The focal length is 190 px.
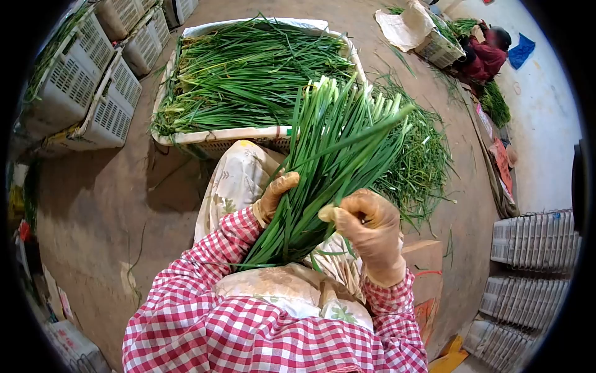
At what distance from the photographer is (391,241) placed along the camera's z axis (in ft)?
0.631

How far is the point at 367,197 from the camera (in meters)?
0.203

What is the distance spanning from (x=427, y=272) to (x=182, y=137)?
970mm

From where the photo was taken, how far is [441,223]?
936 millimetres

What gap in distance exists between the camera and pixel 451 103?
112.3 cm

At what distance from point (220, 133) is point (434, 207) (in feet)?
3.859

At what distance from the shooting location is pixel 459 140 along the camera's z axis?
3.512 ft

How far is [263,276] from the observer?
262 millimetres

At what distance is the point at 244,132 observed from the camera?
0.453 m

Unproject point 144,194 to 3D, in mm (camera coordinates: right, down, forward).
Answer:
(-731, 33, 702)

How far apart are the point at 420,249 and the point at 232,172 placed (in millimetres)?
714

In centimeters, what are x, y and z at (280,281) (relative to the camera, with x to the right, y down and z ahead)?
(-2.3, 13.8, 25.7)

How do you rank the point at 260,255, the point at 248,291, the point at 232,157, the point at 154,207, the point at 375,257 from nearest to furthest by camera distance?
the point at 375,257 → the point at 248,291 → the point at 260,255 → the point at 232,157 → the point at 154,207

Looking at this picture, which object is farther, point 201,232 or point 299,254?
point 201,232

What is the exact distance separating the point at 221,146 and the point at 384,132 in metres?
0.514

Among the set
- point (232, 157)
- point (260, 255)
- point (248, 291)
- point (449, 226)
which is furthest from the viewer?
point (449, 226)

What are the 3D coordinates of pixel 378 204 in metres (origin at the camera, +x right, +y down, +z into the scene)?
(0.092, 0.018, 0.197)

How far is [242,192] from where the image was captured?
1.260ft

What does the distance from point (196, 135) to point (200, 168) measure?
0.375 meters

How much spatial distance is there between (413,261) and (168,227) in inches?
41.20

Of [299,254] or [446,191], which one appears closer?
[299,254]

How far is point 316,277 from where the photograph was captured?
0.288m
